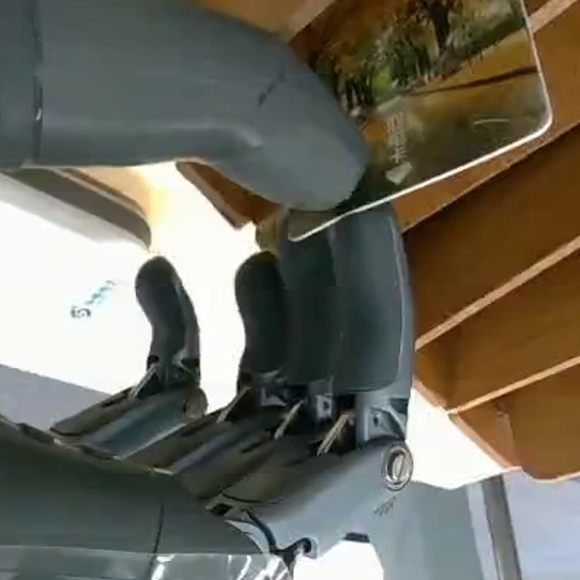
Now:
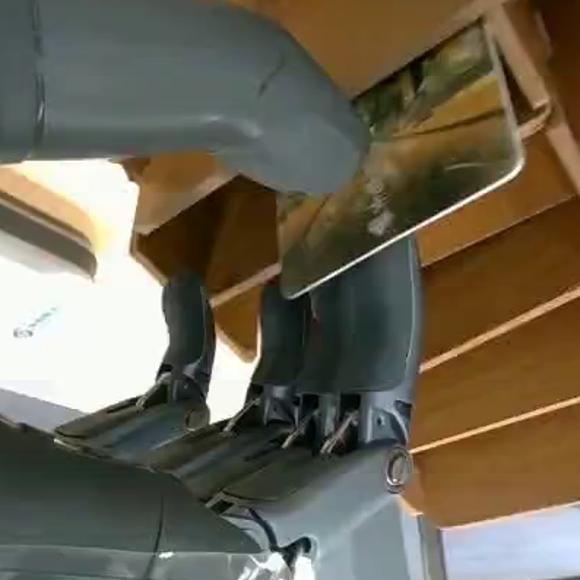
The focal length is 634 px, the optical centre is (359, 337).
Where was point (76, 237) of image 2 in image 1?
[127, 204]
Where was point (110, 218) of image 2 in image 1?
[161, 180]
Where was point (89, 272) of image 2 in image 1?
[144, 240]
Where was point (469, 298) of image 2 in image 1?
[572, 191]
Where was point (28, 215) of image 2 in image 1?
[78, 180]
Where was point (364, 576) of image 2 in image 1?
[437, 577]
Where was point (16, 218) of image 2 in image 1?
[66, 182]
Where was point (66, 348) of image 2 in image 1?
[126, 333]
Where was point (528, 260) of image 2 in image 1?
out of view
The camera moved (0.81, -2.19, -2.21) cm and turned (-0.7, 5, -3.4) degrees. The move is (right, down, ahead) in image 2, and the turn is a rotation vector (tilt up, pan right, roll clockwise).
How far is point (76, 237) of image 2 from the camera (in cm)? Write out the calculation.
Same point in image 1: (127, 204)
Lens distortion: small
Without the rotation = (127, 204) rotated by (0.7, -5, 3.4) degrees = (70, 175)
Disparity in y = 175 - 237 = -62 px
Pixels from centre = 175 - 337 = -162 px
Depth = (focal length * move down - pixels from centre * move ahead) / disparity = (634 * (-2.19) - (-162) * (-2.21)) / (-62) = (-1388.46 - 358.02) / (-62) = -1746.48 / (-62) = 28.2 cm
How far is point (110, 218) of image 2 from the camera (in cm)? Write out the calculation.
Same point in image 1: (161, 180)
Lens distortion: small
Without the rotation = (161, 180) rotated by (0.7, -5, 3.4) degrees = (108, 153)
Disparity in y = 153 - 218 = -65 px
Pixels from centre = 153 - 337 = -184 px
Depth = (focal length * move down - pixels from centre * move ahead) / disparity = (634 * (-2.19) - (-184) * (-2.21)) / (-65) = (-1388.46 - 406.64) / (-65) = -1795.1 / (-65) = 27.6 cm
